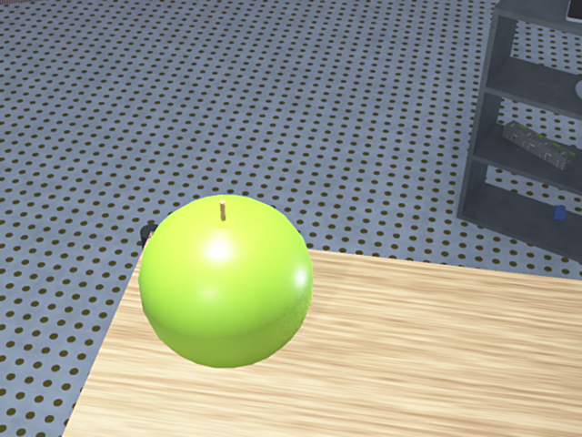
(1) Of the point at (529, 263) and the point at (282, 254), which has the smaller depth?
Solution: The point at (282, 254), I think.
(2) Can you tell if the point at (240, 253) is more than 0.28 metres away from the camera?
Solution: yes
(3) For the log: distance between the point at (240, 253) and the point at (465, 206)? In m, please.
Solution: The distance is about 2.2 metres.
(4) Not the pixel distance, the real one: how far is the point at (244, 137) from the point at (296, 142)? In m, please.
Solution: They're about 0.2 metres apart.
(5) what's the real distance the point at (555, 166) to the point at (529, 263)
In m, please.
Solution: Just about 0.3 metres.
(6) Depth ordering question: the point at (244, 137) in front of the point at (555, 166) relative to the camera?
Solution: no
